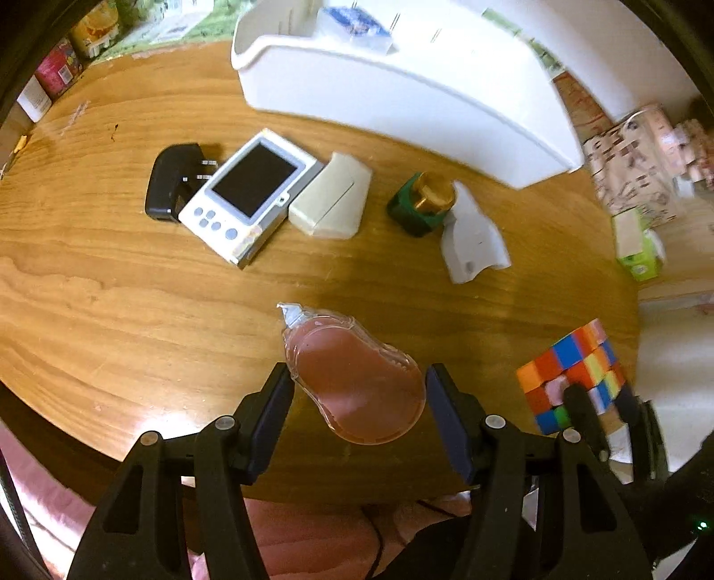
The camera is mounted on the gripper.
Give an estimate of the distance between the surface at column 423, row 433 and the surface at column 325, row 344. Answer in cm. Looks like 17.2 cm.
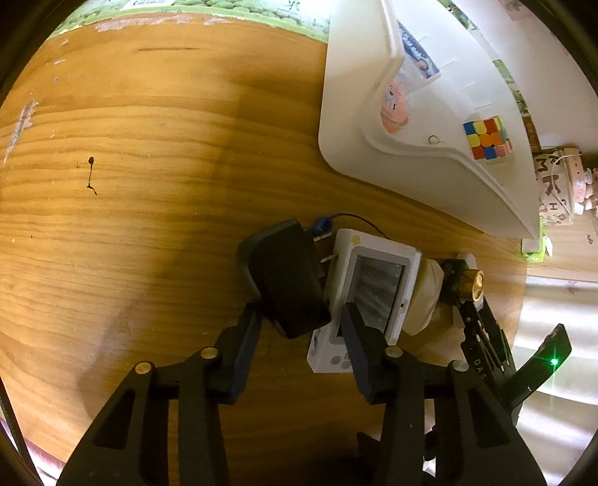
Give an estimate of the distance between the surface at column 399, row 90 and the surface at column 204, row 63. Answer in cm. Looks like 15.6 cm.
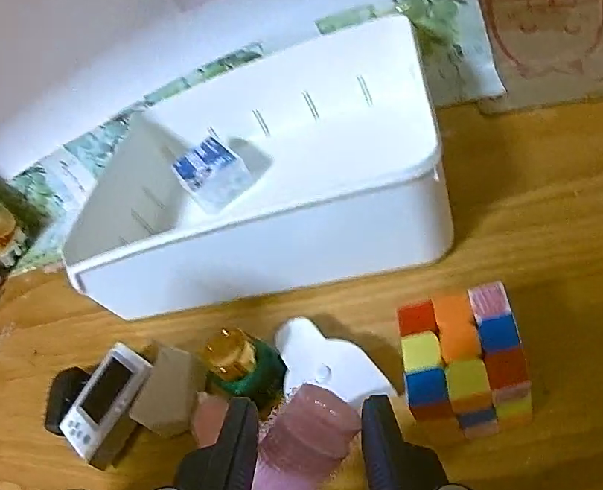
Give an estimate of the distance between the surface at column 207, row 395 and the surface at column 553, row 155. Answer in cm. Looks like 30.8 cm.
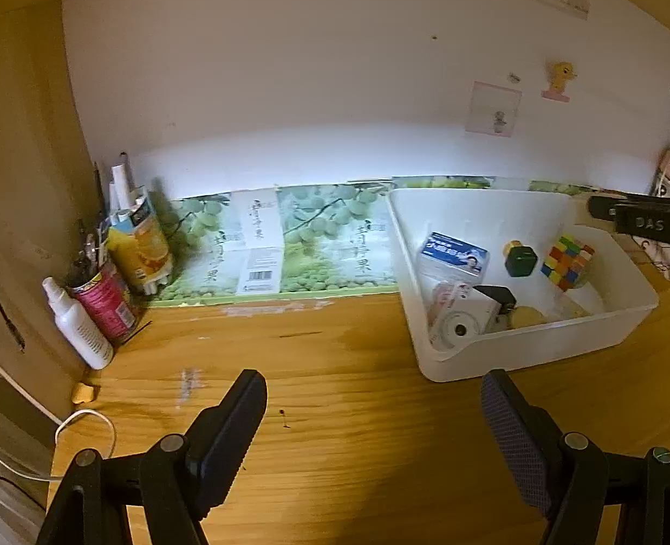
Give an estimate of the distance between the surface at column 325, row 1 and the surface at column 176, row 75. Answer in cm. Looks like 18.9 cm.
